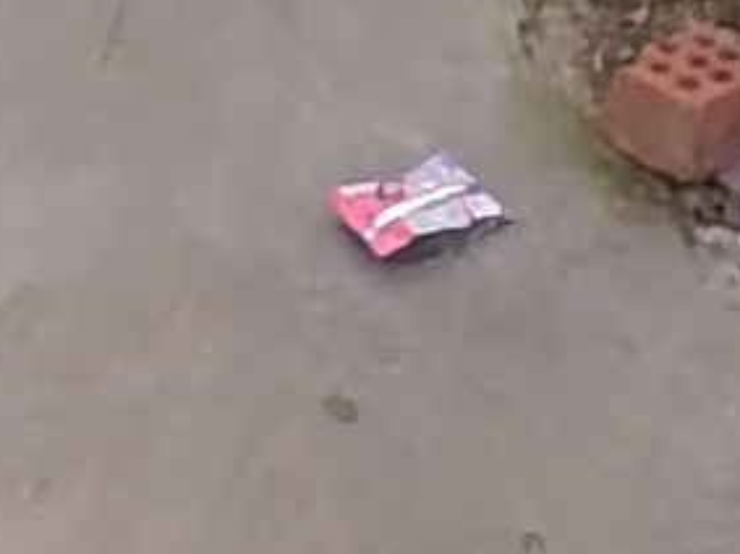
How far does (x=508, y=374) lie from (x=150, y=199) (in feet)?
1.55

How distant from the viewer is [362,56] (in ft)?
5.58

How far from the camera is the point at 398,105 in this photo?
5.317ft

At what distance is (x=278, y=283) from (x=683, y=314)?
0.35m

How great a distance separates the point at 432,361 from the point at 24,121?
61.4 cm

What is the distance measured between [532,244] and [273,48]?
1.206ft

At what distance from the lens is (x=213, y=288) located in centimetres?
160.5

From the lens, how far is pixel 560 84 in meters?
1.66

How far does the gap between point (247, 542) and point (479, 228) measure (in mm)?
349

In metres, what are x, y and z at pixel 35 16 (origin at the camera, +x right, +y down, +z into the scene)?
(-0.358, -0.278, 1.877)

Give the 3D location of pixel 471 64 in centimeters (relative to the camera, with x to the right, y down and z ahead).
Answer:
(9.6, -20.2, 166.6)

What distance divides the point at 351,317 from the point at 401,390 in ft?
0.34

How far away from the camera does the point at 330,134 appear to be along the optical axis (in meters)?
1.61

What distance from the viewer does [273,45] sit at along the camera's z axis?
5.696ft

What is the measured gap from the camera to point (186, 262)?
164.0cm

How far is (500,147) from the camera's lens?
1.61 meters

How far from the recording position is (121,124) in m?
1.76

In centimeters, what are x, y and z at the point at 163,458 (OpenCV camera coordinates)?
(-17.2, 15.1, 147.1)
